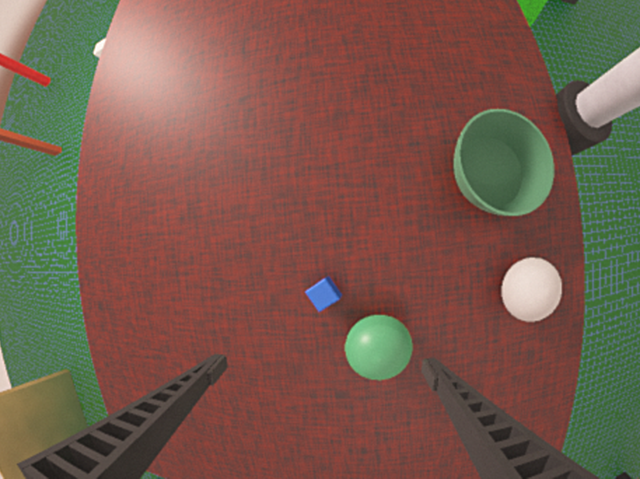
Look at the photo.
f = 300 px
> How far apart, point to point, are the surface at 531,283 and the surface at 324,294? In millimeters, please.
205
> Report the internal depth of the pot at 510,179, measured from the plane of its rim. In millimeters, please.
51
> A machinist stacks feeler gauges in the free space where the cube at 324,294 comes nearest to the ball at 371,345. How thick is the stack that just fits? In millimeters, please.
30
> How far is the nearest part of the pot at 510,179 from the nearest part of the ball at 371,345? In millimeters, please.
136
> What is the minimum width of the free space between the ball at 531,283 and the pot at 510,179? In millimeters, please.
48
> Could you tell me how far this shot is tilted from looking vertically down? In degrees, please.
11
